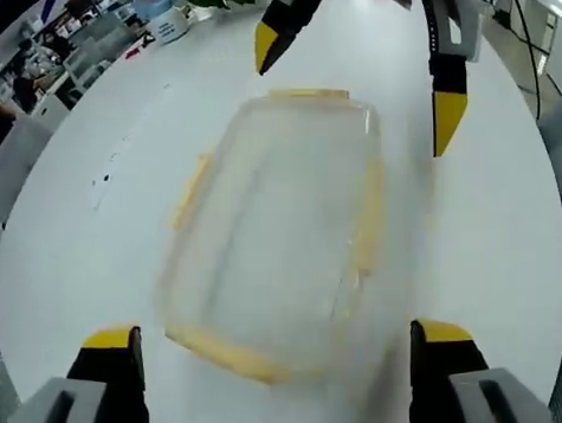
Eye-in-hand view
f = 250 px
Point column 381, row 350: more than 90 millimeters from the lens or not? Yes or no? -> yes
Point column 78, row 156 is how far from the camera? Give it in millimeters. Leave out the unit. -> 386
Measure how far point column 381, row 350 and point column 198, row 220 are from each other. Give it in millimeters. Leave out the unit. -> 192
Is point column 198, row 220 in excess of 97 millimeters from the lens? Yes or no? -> yes
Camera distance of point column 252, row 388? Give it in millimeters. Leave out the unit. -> 151
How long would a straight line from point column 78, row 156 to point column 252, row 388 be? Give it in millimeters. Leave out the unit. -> 523
